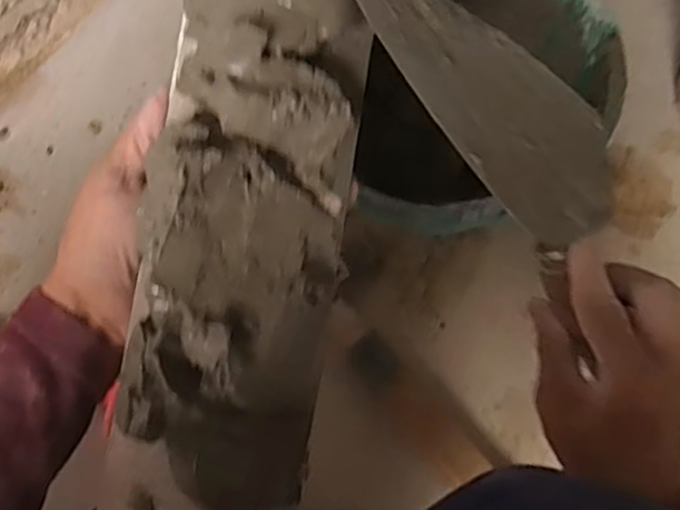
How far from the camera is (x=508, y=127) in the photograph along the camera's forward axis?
325 millimetres

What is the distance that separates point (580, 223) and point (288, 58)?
0.514 ft

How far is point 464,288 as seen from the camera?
654 mm

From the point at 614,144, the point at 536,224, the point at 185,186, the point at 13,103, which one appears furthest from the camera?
the point at 614,144

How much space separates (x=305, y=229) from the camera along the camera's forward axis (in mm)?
310

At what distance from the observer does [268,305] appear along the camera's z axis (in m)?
0.293

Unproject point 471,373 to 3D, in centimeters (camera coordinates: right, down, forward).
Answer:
(11.6, 10.5, 64.0)

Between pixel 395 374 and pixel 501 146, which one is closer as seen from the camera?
pixel 501 146

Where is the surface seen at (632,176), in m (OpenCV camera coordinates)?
(0.284, -0.081, 0.694)

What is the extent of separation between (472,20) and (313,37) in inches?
3.40

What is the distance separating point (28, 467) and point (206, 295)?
4.87 inches

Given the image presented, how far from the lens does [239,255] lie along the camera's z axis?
29.5 centimetres

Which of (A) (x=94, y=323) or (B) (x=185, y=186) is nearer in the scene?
(B) (x=185, y=186)

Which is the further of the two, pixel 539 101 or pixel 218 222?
pixel 539 101

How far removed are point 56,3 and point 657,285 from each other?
579mm

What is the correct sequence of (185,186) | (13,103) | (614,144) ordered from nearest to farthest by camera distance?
(185,186) → (13,103) → (614,144)

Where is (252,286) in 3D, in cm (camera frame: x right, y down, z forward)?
(-4.0, 1.3, 29.4)

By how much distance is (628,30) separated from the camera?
728 mm

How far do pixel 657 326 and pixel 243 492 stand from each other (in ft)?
0.744

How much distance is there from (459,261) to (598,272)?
284 mm

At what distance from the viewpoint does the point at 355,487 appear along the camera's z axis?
24.19 inches

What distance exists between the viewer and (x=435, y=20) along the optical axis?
319 mm

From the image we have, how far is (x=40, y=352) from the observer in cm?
31.2
